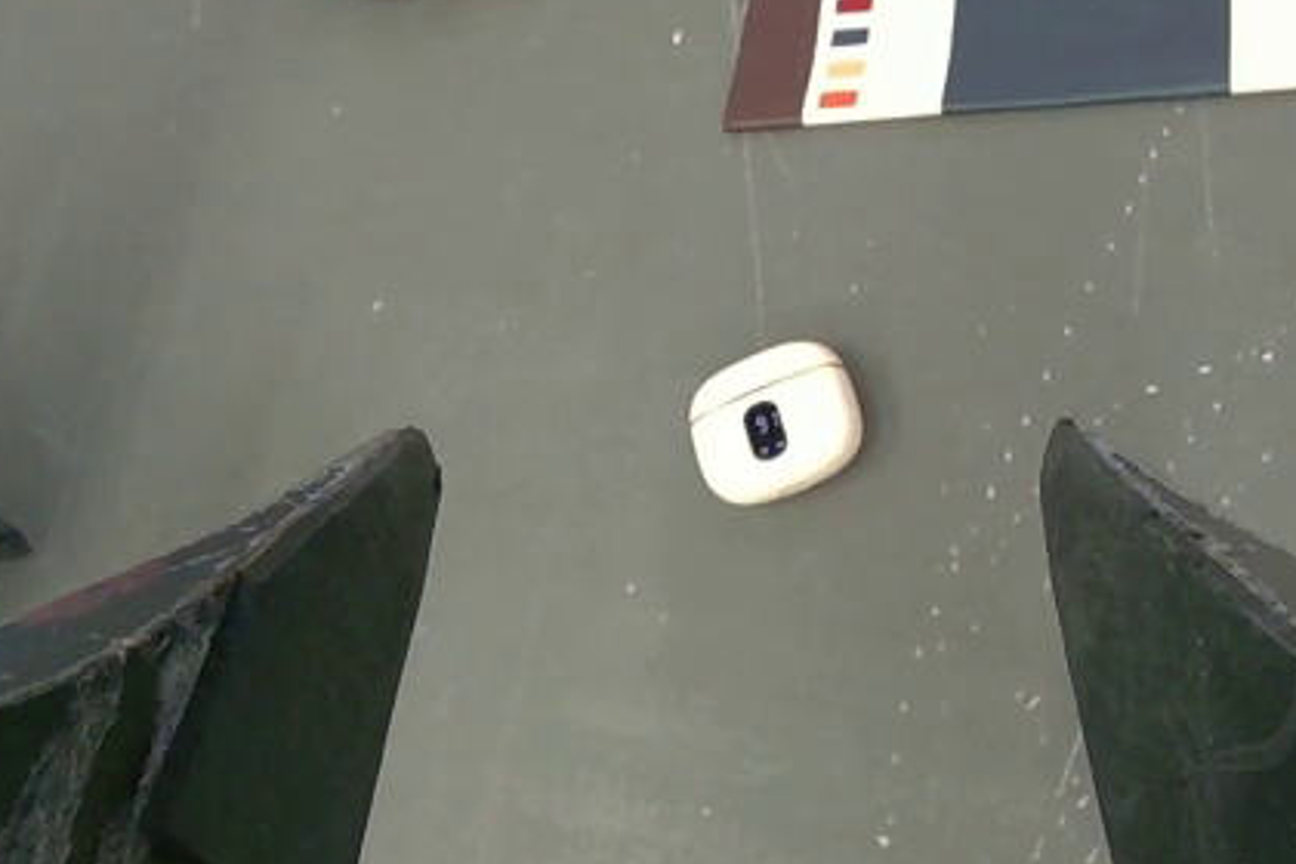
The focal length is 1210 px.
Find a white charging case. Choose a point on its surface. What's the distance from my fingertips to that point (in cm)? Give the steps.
Where the fingertips would meet: at (737, 455), depth ≈ 14.9 cm
White charging case: at (779, 427), depth ≈ 36.7 cm
Ahead = object depth - fingertip depth = 36.7 - 14.9 = 21.8 cm
Right of the fingertips ≈ 0.7 cm
Down from the fingertips ≈ 2.1 cm
Straight-line distance = √(ahead² + right² + down²) = √(21.8² + 0.7² + 2.1²) = 21.9 cm
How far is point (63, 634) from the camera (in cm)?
8.4
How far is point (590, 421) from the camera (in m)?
0.423
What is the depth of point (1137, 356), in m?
0.357
